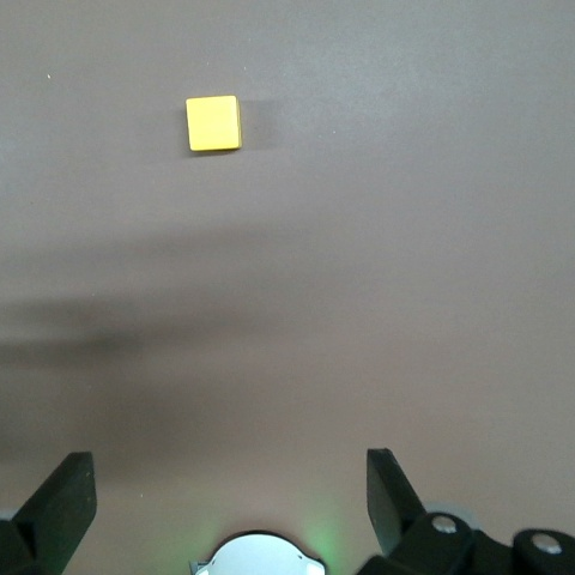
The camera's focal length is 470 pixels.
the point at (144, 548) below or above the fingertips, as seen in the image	below
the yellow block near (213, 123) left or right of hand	left
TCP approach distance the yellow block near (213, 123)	13.0 inches
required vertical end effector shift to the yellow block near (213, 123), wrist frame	up by 7.5 inches
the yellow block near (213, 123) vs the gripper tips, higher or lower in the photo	higher
